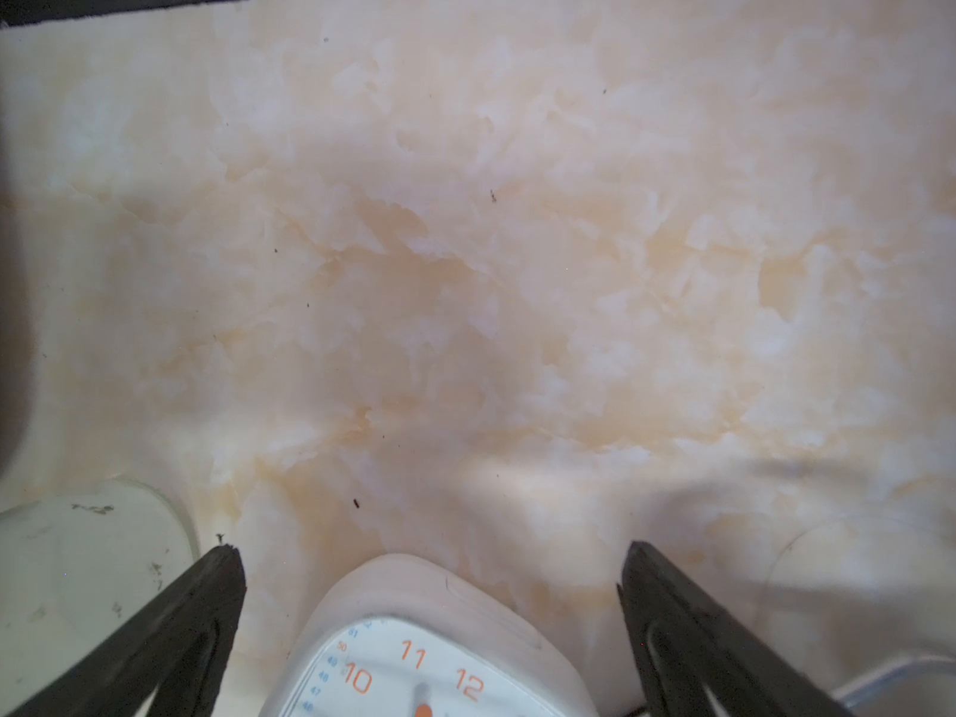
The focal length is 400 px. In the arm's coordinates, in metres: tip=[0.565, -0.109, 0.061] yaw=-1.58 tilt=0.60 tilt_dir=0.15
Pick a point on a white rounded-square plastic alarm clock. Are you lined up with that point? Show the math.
White rounded-square plastic alarm clock: at (410, 646)
Going straight down, the gripper lands at: (437, 519)
Offset right in the picture ≈ -0.004 m
Offset up in the picture ≈ -0.018 m
Picture right, in the arm's axes = (cos(yaw), sin(yaw)) = (cos(-1.58), sin(-1.58)) = (-0.009, -1.000)
Picture up, in the arm's axes = (-sin(yaw), cos(yaw)) = (1.000, -0.009)
Move = offset right × picture right + offset up × picture up = -0.004 × (-0.009, -1.000) + (-0.018) × (1.000, -0.009) = (-0.018, 0.004) m
Goal = tip + move = (0.565, -0.109) + (-0.018, 0.004) = (0.547, -0.105) m
Distance to move = √((-0.018)² + 0.004²) = 0.018 m
Lined up (within 0.02 m)? 0.018 < 0.02, so yes
